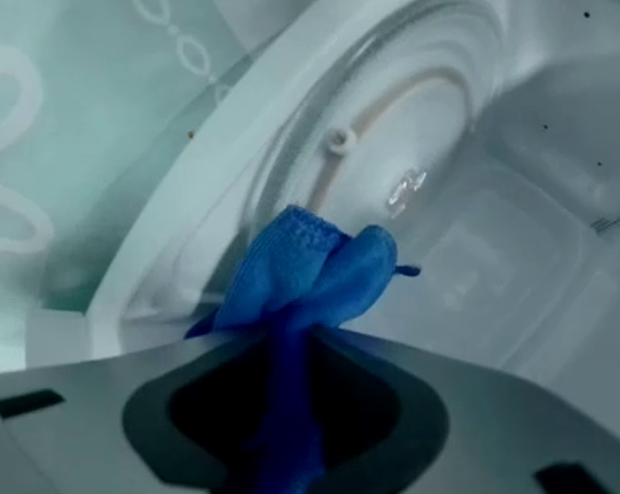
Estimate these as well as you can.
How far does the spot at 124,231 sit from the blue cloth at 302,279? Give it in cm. It's about 10.0 cm.
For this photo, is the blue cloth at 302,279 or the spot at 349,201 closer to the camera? The blue cloth at 302,279 is closer.
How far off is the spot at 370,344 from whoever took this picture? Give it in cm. It's roughly 9.7 cm from the lens.
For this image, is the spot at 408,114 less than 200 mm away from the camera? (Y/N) Y
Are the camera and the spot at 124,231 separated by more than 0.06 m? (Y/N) Y
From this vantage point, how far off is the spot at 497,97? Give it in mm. It's 160 mm away.
